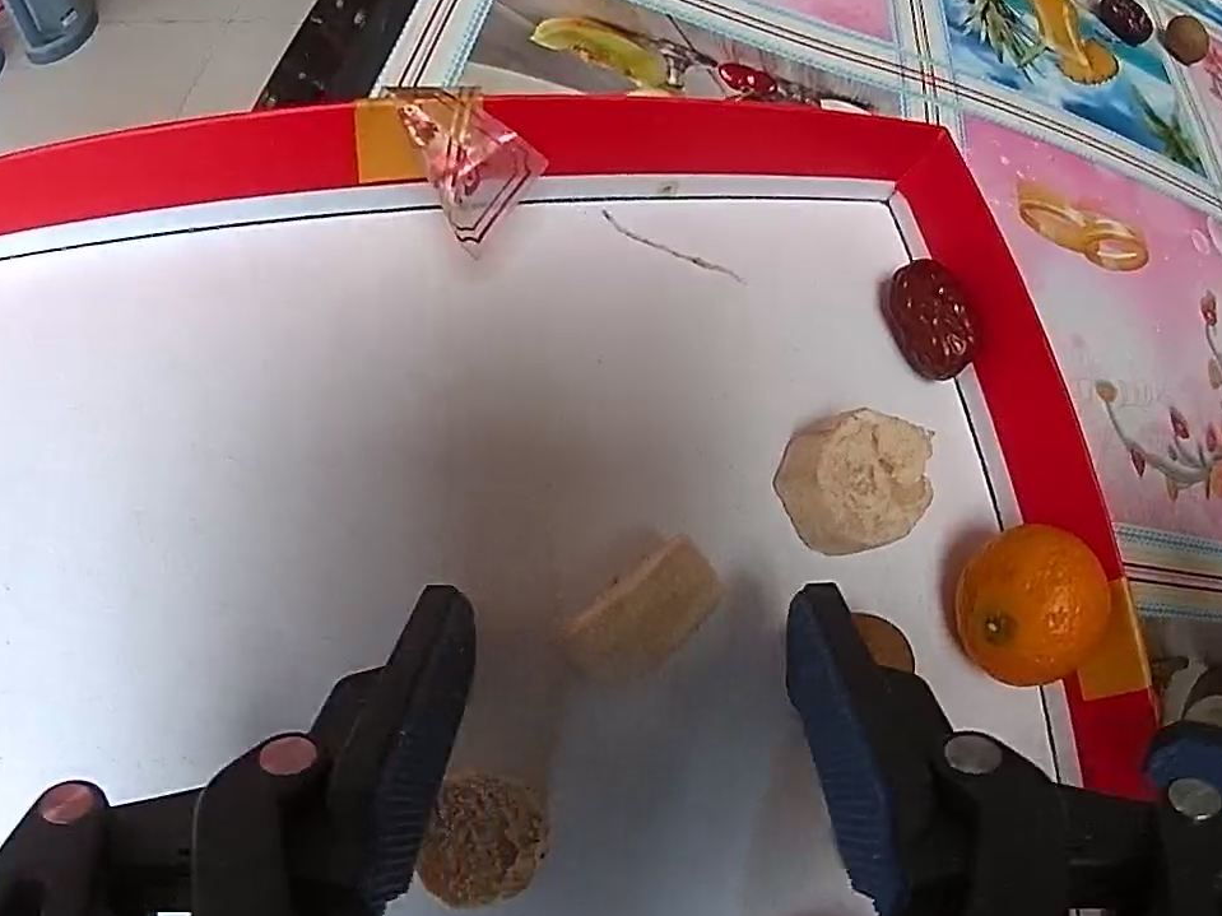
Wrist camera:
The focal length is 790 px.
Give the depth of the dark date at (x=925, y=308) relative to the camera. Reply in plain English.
The dark date at (x=925, y=308) lies at roughly 166 mm from the camera.

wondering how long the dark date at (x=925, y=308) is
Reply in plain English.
Measured along its longest side, the dark date at (x=925, y=308) is about 27 mm.

